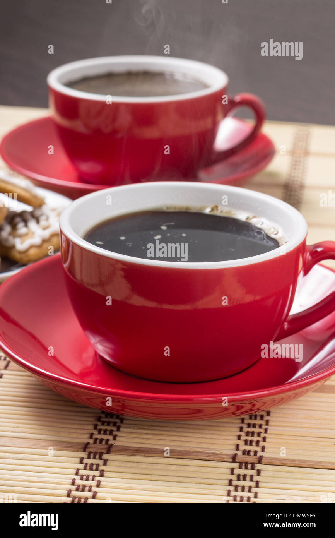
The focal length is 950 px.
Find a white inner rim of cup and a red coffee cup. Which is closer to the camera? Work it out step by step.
White inner rim of cup: pixel (178, 196), depth ≈ 37.6 cm
Red coffee cup: pixel (144, 121), depth ≈ 46.4 cm
Depths: 37.6 < 46.4
Closer to the camera: white inner rim of cup
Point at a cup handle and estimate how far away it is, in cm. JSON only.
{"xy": [255, 130], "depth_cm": 52.1}
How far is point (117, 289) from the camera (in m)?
0.320
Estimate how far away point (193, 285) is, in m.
0.314
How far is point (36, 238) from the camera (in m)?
0.415
